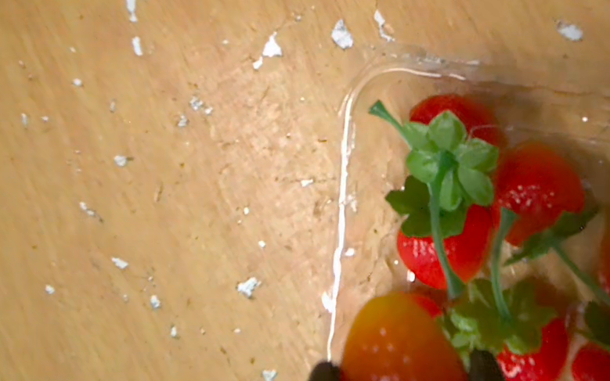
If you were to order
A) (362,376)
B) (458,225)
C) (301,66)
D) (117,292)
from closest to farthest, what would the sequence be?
(362,376) → (458,225) → (301,66) → (117,292)

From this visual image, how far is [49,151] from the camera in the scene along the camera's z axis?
0.23 metres

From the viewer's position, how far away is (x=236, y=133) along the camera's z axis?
0.19m

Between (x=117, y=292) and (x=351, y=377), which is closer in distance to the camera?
(x=351, y=377)

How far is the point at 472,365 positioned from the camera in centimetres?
9.2

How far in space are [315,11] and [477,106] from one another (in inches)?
2.40

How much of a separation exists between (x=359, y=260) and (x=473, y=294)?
0.04 meters

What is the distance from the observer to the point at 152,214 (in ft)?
0.69

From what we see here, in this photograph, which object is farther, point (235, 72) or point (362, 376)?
point (235, 72)

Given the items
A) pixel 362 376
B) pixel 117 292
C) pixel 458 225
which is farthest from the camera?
pixel 117 292

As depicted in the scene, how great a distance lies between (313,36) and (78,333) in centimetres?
14.7

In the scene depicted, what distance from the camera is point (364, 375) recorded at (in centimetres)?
9.1

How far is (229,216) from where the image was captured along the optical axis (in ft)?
0.65

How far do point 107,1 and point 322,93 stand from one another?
0.10m

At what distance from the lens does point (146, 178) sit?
210 millimetres

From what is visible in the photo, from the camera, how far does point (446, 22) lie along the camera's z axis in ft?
0.50

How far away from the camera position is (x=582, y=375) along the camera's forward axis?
0.14m

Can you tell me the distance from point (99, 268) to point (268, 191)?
8.0cm

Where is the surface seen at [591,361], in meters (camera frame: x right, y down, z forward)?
(0.077, 0.042, 0.140)

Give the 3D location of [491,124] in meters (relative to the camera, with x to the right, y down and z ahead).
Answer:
(0.056, -0.019, 0.151)

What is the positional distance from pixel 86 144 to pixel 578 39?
183mm

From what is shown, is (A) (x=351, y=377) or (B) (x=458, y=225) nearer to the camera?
(A) (x=351, y=377)

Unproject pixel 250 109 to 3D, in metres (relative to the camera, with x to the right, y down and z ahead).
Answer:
(-0.018, -0.027, 0.186)
